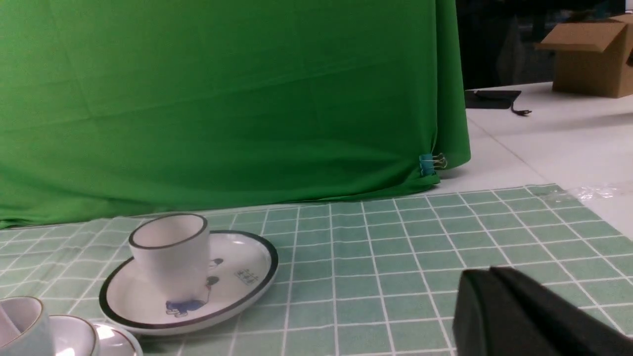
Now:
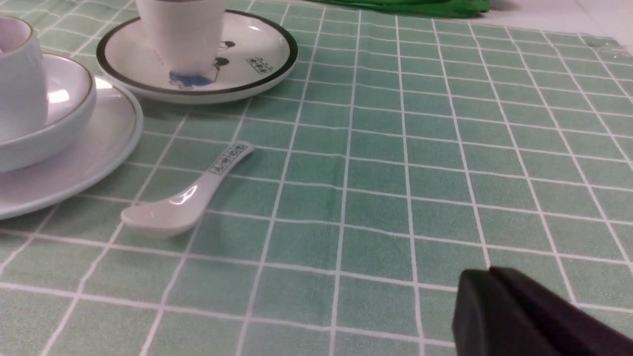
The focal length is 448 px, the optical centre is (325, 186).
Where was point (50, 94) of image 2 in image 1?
[58, 354]
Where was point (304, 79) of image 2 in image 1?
[288, 280]
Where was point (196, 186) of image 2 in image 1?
out of view
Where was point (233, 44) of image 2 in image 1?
[222, 261]
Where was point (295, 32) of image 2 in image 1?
[275, 236]
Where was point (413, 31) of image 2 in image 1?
[378, 214]
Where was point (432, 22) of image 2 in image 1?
[393, 201]
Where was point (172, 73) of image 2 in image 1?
[168, 303]
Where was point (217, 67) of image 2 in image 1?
[209, 287]
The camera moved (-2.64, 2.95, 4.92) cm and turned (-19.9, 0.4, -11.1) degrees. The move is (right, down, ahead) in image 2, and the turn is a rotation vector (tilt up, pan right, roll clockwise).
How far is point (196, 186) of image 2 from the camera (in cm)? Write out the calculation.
Same point in image 1: out of view, so can't triangulate
Estimated depth ≈ 31.7 cm
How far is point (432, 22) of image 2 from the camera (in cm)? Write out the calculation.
Same point in image 1: (393, 201)
Lens distortion: small
With the camera's turn undone = (393, 201) rotated by (19.9, -0.4, 11.1) degrees = (404, 55)
Parallax in y = 55 - 22 = 33 px
Pixels from centre = 55 - 186 = -131 px
Depth = (focal length × move down - pixels from centre × move ahead) / parallax = (448 × 2.95 - (-131) × 4.92) / 33 = (1321.6 - (-644.52)) / 33 = 1966.12 / 33 = 59.6 cm
